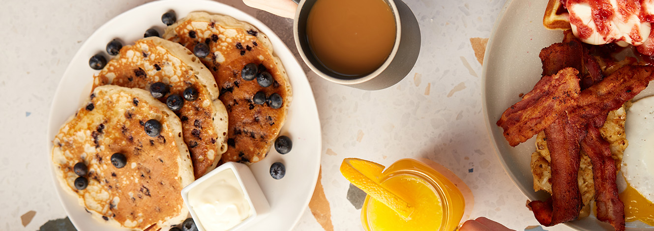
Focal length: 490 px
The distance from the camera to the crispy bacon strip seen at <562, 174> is 18.9 inches.
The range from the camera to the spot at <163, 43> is 21.3 inches.
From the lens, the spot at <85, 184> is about 22.4 inches away.
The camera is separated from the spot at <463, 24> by 21.5 inches.
